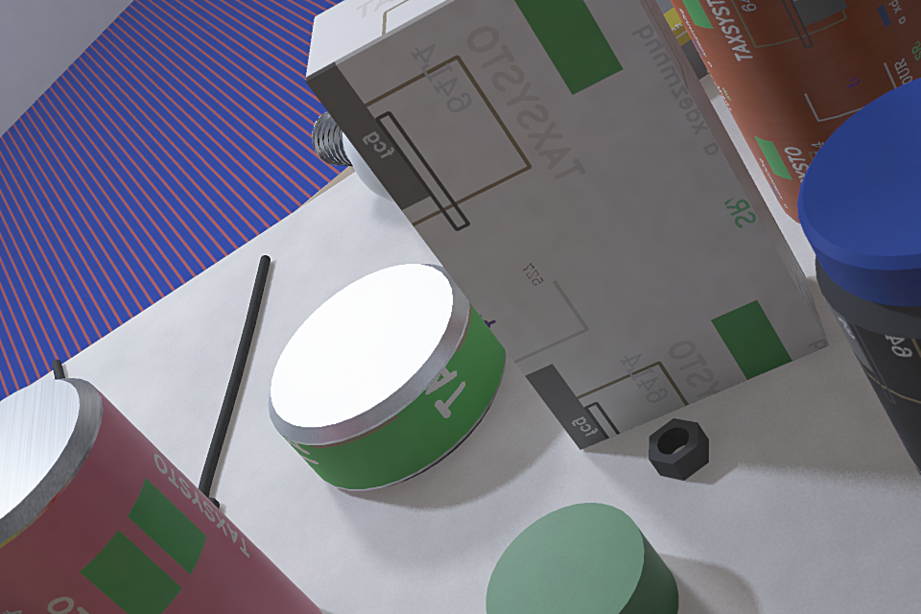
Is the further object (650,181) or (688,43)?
(688,43)

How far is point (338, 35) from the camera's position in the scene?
374 millimetres

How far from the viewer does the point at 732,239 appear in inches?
15.75

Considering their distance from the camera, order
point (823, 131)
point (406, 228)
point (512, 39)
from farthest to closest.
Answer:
1. point (406, 228)
2. point (823, 131)
3. point (512, 39)

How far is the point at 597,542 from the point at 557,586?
17 millimetres

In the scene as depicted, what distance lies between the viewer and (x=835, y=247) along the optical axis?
29.4 centimetres

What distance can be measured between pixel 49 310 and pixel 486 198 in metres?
2.33

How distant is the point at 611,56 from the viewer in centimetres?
36.3

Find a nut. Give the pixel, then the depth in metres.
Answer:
(673, 441), 0.428 metres

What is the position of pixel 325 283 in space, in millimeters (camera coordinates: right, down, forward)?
(-59, -10, 614)

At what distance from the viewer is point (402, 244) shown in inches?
23.72

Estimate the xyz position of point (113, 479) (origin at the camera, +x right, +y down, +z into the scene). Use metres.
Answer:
(-0.094, 0.047, 0.380)

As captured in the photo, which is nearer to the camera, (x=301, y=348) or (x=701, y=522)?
(x=701, y=522)

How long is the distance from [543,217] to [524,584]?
103 millimetres

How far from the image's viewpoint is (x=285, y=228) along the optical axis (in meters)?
0.67

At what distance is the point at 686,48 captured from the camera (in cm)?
56.0

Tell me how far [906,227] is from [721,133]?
12.1 cm

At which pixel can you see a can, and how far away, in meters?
[386, 378], 0.475 meters

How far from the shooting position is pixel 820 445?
15.78 inches
